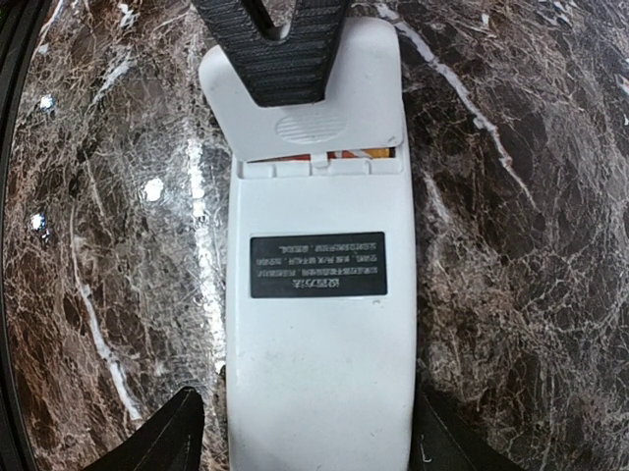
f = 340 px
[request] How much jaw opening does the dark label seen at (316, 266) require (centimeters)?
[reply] Around 1.7 centimeters, I'd say.
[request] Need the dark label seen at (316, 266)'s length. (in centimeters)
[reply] Looks like 3.7 centimeters.
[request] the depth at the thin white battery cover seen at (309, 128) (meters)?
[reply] Its depth is about 0.084 meters.
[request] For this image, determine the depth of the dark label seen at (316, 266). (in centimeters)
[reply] It's roughly 8.9 centimeters from the lens.
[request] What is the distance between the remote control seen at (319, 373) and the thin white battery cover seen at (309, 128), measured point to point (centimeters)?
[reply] Around 6.4 centimeters, point to point.
